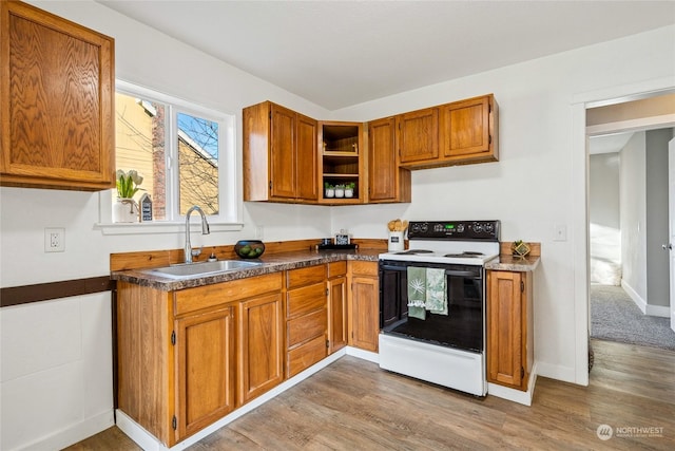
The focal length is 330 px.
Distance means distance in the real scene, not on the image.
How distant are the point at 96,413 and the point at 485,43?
351cm

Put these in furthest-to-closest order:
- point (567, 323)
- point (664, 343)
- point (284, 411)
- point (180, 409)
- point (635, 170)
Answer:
point (635, 170)
point (664, 343)
point (567, 323)
point (284, 411)
point (180, 409)

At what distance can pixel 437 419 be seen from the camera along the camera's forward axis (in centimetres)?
202

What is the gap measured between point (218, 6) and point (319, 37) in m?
0.67

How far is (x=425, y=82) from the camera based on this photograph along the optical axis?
121 inches

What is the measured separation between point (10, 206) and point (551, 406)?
10.9ft

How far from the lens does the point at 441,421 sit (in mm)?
1998

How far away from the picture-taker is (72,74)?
1596 mm

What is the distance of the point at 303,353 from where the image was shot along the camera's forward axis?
2500 millimetres

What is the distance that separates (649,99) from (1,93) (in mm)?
4547

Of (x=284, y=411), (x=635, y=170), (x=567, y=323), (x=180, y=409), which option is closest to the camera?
(x=180, y=409)

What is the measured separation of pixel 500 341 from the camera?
7.28ft

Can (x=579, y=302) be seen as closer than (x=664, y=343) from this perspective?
Yes

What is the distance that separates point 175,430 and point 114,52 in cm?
204

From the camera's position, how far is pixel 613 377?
8.21 feet

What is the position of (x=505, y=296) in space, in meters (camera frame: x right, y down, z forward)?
(1.12, 0.47, 2.19)

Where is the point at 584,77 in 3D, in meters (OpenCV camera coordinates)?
(1.86, -1.11, 2.47)

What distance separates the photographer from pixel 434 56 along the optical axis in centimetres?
258

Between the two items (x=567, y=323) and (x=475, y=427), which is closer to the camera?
(x=475, y=427)

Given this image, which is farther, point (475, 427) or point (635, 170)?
point (635, 170)

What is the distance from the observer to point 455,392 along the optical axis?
7.67ft

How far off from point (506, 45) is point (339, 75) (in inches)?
52.0

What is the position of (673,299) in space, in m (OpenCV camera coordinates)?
(3.49, 0.77, 3.41)
